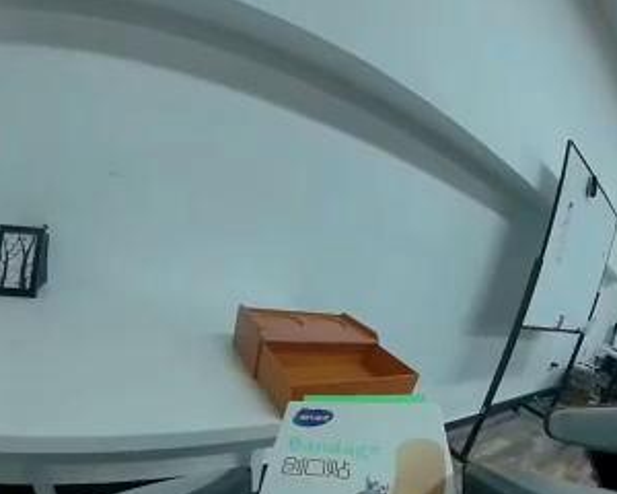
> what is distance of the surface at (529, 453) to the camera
Depth: 158.3 cm.
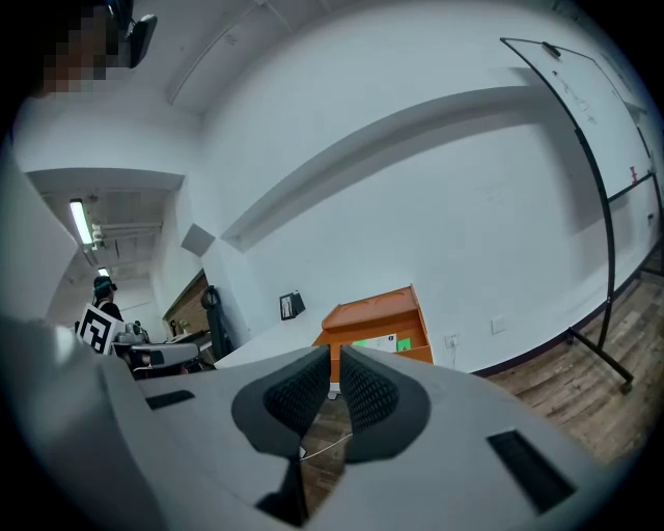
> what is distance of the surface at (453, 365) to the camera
Depth: 76.3 cm.
